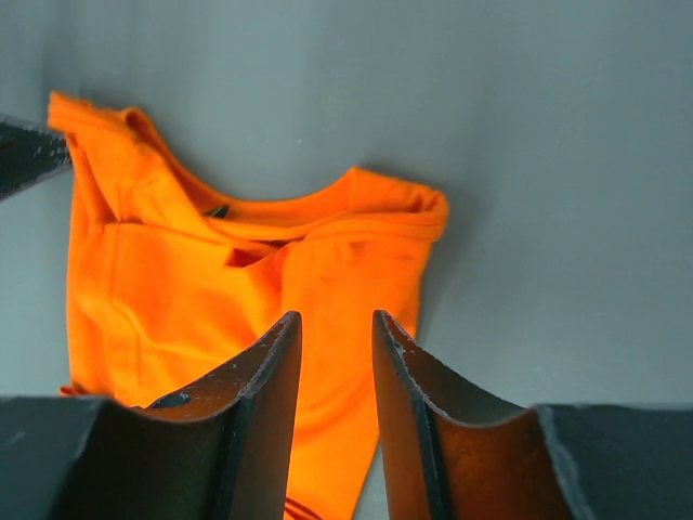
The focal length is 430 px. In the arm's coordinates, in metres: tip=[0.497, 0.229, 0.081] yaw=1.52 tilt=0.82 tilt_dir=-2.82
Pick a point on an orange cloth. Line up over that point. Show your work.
Orange cloth: at (174, 286)
Going straight down, the gripper lands at: (367, 301)
Gap right in the image ≈ -0.119 m
Gap up in the image ≈ -0.004 m
Image right, in the arm's axes = (cos(yaw), sin(yaw)) = (cos(1.52), sin(1.52)) = (0.051, 0.999)
Image up, in the arm's axes = (-sin(yaw), cos(yaw)) = (-0.999, 0.051)
Move = gap right × image right + gap up × image up = -0.119 × (0.051, 0.999) + (-0.004) × (-0.999, 0.051) = (-0.002, -0.119) m
New position = tip + move = (0.497, 0.229) + (-0.002, -0.119) = (0.495, 0.110) m
Length of the move = √((-0.002)² + (-0.119)²) = 0.119 m
Lined up to begin with (within 0.02 m)? 0.119 ≥ 0.02, so no
